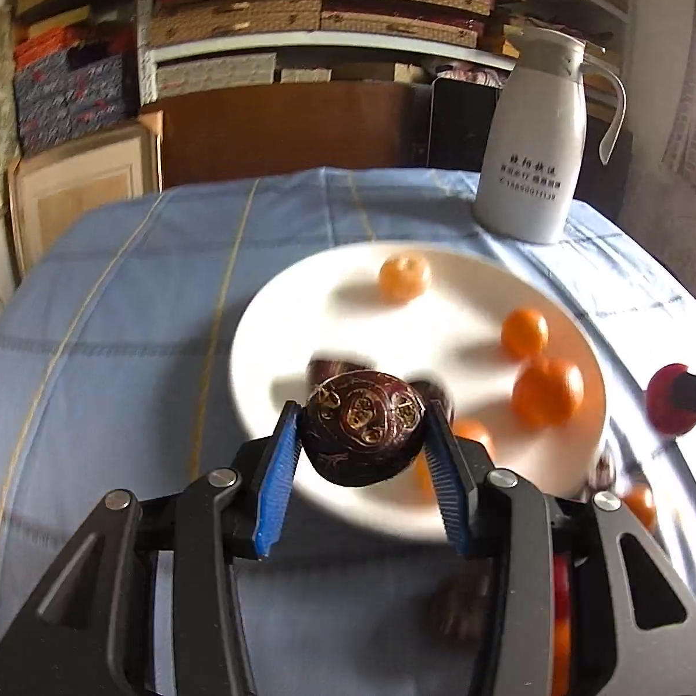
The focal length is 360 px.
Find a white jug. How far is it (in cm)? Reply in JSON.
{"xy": [529, 174], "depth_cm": 38.4}
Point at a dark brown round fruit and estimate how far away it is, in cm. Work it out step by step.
Position in the image: (361, 421)
Edges: (300, 423), (418, 433)
Size in pixels = √((418 - 300)² + (433 - 423)²) = 118 px
Physical size ≈ 3.7 cm
Distance = focal length × physical size / size in pixels = 360 × 3.7 / 118 = 11.3 cm
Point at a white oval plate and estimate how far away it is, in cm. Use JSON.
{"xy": [322, 309], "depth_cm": 28.3}
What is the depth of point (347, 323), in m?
0.278
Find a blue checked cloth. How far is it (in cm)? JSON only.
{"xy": [90, 382], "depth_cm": 21.7}
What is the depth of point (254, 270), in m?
0.341
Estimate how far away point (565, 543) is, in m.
0.062
